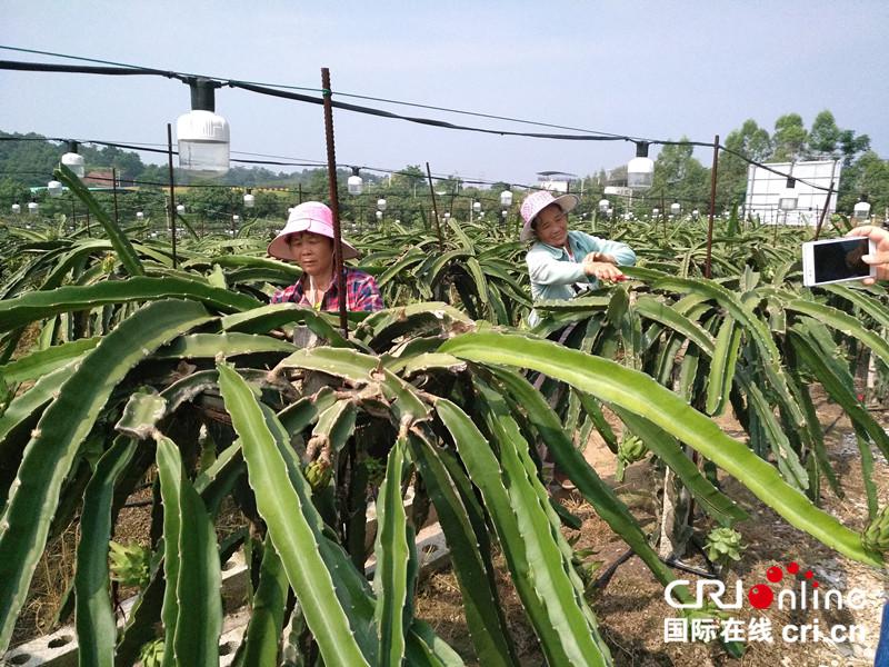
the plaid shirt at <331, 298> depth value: 3.36m
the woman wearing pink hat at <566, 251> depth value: 4.09m
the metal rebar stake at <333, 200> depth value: 2.29m
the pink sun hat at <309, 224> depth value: 3.32m
